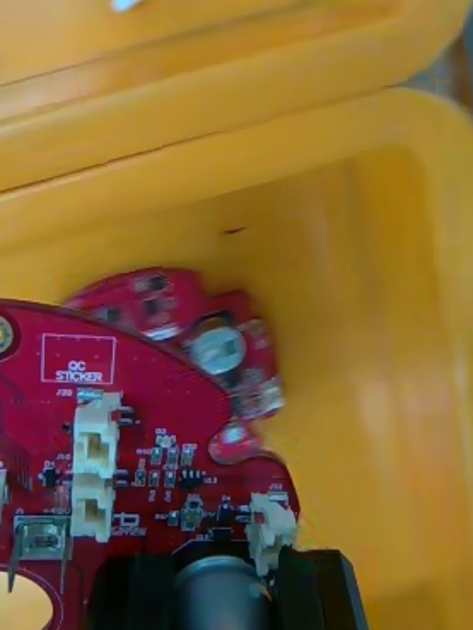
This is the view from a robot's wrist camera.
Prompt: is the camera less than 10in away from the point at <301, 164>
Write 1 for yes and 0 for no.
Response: 1

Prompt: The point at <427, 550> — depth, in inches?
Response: 12.3in.

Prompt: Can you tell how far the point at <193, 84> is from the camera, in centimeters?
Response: 15.2cm.

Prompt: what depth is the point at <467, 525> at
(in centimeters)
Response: 23.0cm.

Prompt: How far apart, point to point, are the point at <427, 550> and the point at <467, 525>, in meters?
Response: 0.090m.

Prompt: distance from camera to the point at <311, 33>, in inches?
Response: 6.1in.

